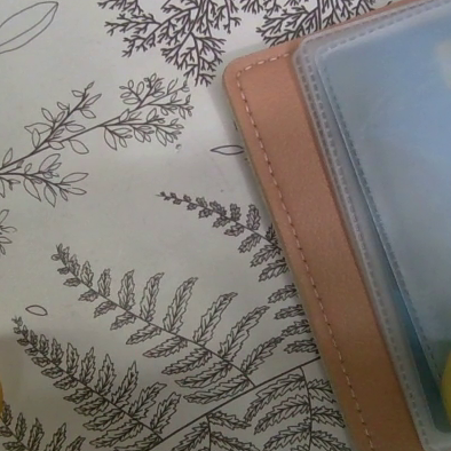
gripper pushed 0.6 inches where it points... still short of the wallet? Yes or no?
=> yes
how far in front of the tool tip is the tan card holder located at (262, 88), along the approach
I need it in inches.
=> 1.5
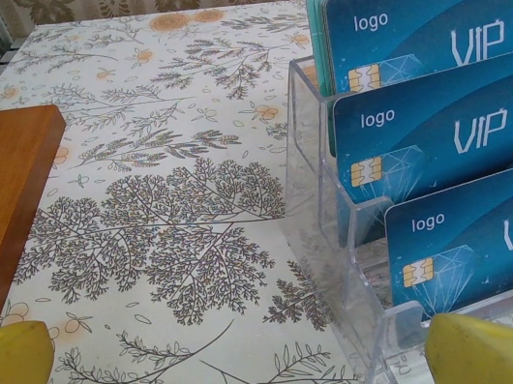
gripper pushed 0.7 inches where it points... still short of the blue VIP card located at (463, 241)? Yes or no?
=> yes
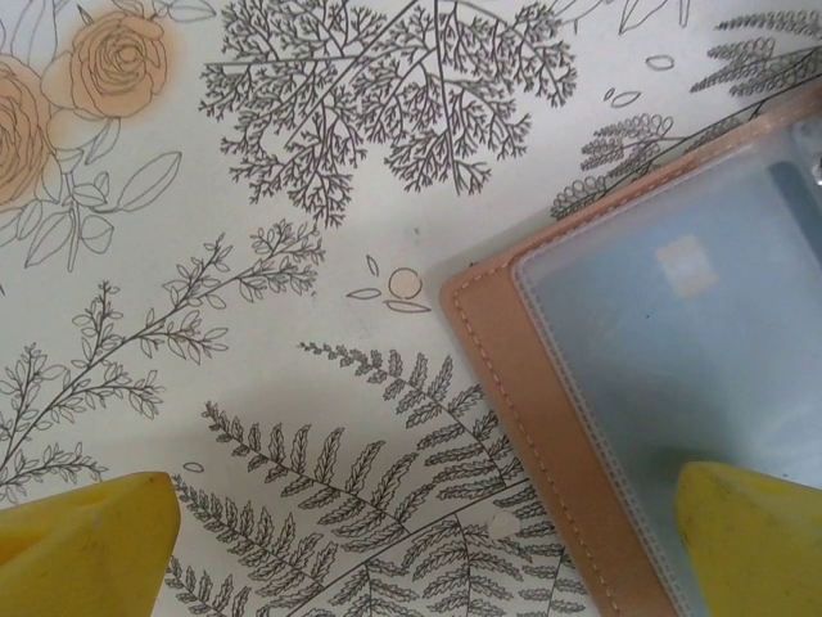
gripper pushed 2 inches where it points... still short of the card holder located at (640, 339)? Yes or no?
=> no
